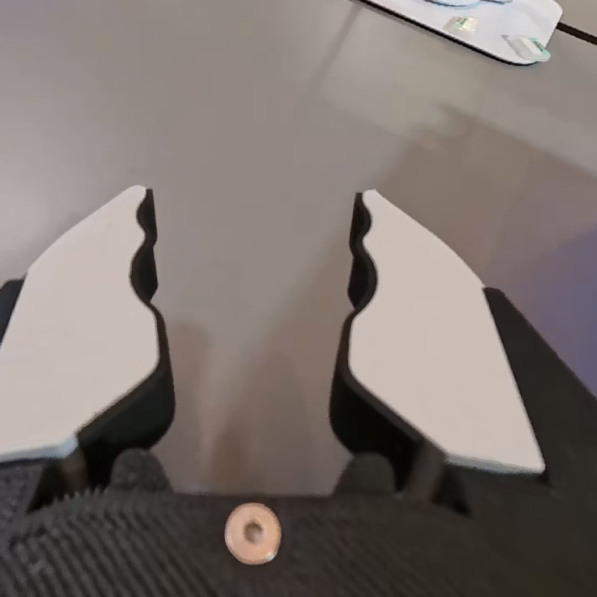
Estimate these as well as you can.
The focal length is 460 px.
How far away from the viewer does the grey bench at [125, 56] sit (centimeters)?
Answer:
27.3 centimeters
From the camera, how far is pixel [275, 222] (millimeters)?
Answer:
233 millimeters
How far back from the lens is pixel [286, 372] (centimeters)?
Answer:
19.6 centimeters
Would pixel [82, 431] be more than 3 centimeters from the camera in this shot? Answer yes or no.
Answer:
Yes
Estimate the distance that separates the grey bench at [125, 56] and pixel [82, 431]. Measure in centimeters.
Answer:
28.7 centimeters
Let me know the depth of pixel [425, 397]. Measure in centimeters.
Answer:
7.6 centimeters
